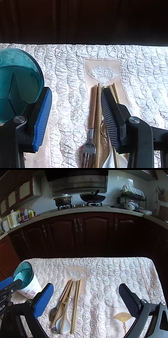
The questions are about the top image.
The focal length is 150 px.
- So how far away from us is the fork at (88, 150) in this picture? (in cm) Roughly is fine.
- Estimated at 26 cm.
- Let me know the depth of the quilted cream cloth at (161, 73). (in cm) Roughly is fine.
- Looks like 40 cm.
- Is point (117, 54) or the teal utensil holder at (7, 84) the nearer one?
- The teal utensil holder at (7, 84) is closest.
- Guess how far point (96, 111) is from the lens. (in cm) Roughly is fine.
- Somewhere near 32 cm.
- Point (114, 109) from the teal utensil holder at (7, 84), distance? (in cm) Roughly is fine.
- That's roughly 21 cm.
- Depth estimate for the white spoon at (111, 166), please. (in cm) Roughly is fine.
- That's 25 cm.
